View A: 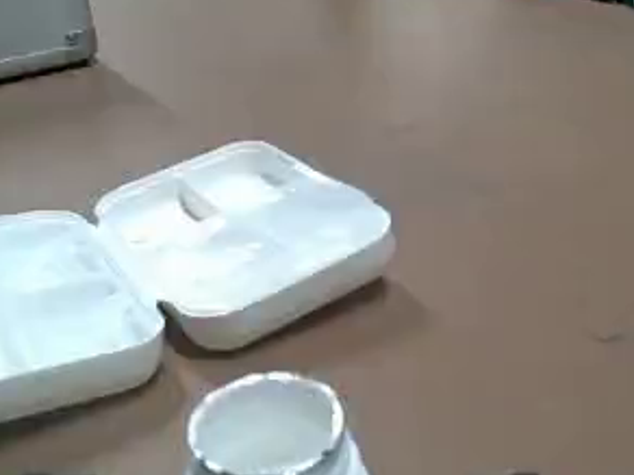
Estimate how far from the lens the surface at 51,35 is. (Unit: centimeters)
53.9
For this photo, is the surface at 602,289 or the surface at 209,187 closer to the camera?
surface at 602,289
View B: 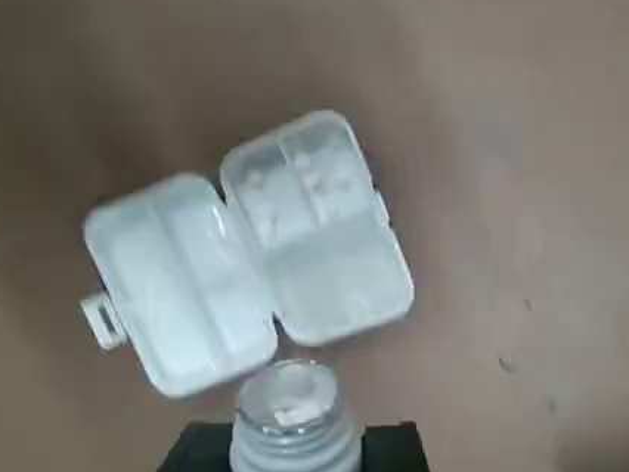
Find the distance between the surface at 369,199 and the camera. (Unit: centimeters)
28.5
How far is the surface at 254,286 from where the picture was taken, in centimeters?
30.8
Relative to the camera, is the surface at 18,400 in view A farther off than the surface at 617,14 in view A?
no
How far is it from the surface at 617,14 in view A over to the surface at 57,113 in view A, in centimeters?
37.8
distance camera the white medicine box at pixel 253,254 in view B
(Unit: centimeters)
30.6
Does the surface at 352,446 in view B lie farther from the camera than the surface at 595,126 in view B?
no
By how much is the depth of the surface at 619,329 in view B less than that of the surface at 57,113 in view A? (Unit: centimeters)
17.9
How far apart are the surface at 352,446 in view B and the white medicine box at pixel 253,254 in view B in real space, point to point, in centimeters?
19.1
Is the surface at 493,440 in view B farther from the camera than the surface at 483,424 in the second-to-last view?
yes
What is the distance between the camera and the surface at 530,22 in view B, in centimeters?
28.5
